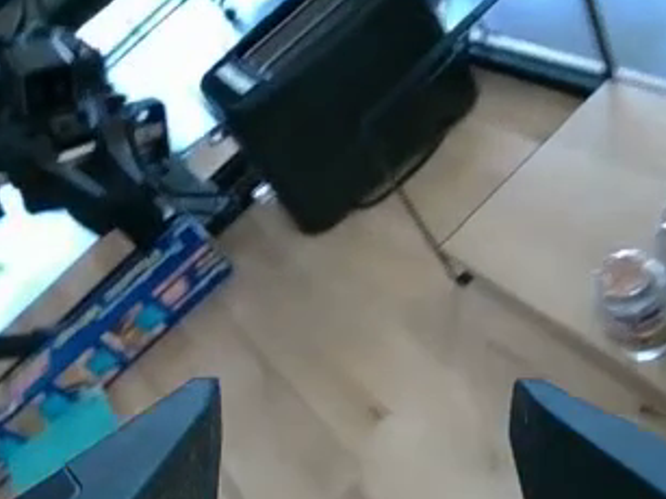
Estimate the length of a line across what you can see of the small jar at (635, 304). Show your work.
Physical size ≈ 6.6 cm
Endpoints: (624, 250), (646, 358)
Apparent size = √((646 - 624)² + (358 - 250)²) = 110 px
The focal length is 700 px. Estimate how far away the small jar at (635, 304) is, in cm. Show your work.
Depth = focal length × physical size / apparent size = 700 × 6.6 / 110 = 42.0 cm
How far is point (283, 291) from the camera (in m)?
0.69
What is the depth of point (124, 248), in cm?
86.9
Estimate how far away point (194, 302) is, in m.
0.74
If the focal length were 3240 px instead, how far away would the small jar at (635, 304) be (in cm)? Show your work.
Depth = focal length × physical size / apparent size = 3240 × 6.6 / 110 = 194.4 cm
